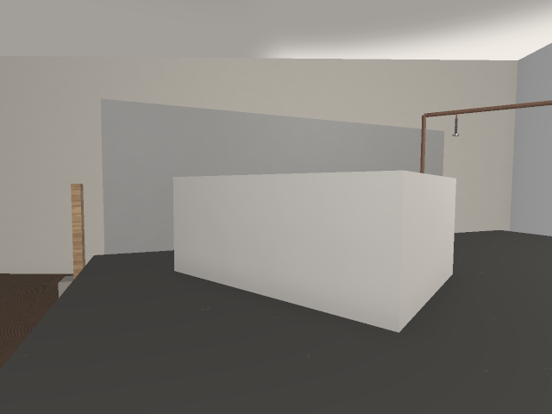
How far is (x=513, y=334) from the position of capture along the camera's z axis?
0.337m

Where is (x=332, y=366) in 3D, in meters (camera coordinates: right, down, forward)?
(0.048, 0.136, 0.273)

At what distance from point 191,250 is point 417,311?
0.357 meters

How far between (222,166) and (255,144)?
0.143m

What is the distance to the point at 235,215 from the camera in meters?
0.482

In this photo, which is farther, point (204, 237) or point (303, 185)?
point (204, 237)

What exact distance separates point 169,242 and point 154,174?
0.725 feet

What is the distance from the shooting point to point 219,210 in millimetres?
504

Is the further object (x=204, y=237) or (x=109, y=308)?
(x=204, y=237)

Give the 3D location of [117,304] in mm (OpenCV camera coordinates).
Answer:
(-204, 126, 415)

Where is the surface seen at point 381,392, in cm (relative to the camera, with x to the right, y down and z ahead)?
(7.8, 13.8, 23.9)

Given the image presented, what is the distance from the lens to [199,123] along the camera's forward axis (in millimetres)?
1050

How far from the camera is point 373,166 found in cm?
130.8

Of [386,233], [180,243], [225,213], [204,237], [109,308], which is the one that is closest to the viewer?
[386,233]

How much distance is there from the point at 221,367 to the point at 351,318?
6.60 inches

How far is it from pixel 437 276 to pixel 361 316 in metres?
0.183

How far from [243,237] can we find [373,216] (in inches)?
7.85

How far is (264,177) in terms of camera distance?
0.445 meters

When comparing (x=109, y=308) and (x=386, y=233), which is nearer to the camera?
(x=386, y=233)

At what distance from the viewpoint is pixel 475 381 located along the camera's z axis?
0.832 feet

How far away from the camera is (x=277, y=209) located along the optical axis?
0.433m

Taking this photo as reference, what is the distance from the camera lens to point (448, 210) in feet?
1.721

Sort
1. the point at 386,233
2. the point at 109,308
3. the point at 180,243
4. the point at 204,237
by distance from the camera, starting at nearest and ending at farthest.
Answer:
the point at 386,233
the point at 109,308
the point at 204,237
the point at 180,243
